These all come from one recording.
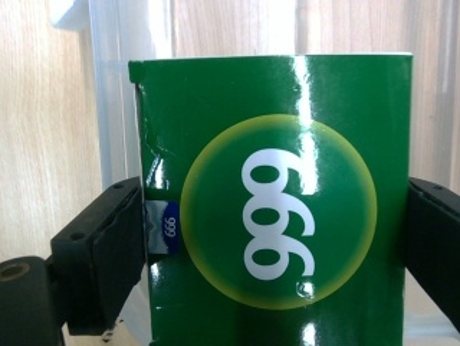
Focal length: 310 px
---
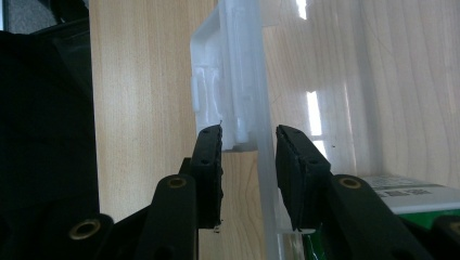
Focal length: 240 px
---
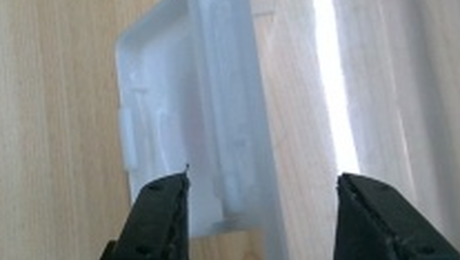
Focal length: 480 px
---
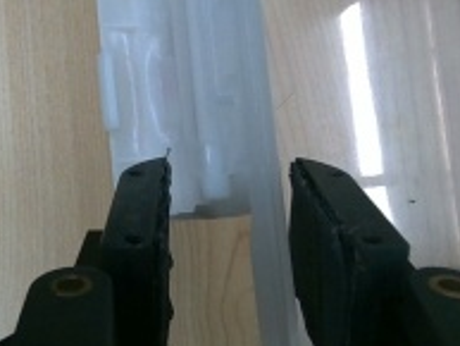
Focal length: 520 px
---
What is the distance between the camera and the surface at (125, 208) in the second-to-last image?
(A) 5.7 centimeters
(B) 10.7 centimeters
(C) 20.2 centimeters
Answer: (C) 20.2 centimeters
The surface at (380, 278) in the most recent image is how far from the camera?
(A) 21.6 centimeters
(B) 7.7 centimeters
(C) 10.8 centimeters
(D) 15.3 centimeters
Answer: (B) 7.7 centimeters
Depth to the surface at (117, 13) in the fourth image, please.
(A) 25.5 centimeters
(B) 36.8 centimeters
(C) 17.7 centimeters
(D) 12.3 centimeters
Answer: (C) 17.7 centimeters
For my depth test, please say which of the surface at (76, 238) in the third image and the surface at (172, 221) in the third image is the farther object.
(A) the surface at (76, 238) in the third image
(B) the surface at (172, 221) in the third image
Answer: (A) the surface at (76, 238) in the third image
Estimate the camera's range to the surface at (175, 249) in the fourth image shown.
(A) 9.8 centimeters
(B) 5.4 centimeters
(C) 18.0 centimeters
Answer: (C) 18.0 centimeters
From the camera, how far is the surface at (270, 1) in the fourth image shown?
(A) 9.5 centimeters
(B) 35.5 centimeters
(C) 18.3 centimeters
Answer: (C) 18.3 centimeters
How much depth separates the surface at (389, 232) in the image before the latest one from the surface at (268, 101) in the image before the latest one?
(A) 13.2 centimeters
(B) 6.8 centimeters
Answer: (A) 13.2 centimeters
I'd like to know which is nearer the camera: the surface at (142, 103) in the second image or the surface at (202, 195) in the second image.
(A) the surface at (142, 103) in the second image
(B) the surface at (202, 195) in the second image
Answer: (B) the surface at (202, 195) in the second image
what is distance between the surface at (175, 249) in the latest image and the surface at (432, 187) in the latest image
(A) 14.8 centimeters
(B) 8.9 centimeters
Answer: (B) 8.9 centimeters
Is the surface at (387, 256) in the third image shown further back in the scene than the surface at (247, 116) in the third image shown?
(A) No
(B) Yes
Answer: (A) No
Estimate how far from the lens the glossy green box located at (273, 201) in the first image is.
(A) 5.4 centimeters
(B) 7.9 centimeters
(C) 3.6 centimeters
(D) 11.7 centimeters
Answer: (B) 7.9 centimeters
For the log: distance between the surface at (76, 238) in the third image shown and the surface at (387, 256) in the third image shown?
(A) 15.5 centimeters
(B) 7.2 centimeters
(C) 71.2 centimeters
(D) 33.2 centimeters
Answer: (A) 15.5 centimeters
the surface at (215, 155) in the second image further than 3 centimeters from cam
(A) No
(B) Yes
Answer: (B) Yes
